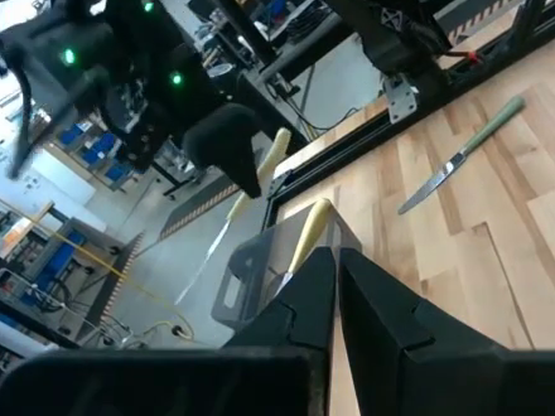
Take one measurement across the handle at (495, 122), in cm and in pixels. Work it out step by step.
Real size: about 10.5 cm
Endpoints: (464, 154), (522, 97)
Size in the image = sqrt((522 - 464)^2 + (154 - 97)^2) = 81 px
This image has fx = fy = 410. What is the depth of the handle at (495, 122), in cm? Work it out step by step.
Distance = focal length * real size / size in the image = 410 * 10.5 / 81 = 53.1 cm
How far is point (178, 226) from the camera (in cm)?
422.2
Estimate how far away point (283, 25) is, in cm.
114.9
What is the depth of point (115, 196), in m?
5.60
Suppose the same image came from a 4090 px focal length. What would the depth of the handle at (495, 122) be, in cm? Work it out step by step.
Distance = focal length * real size / size in the image = 4090 * 10.5 / 81 = 530.2 cm
